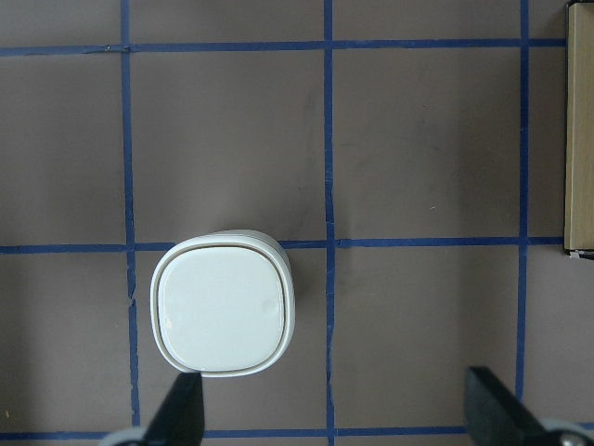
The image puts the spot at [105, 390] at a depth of 53.6 cm.
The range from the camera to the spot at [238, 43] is 50.7 cm.
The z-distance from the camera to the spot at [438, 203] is 52.0 cm.
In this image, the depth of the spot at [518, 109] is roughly 51.2 cm.
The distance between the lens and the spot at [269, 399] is 53.6 cm.
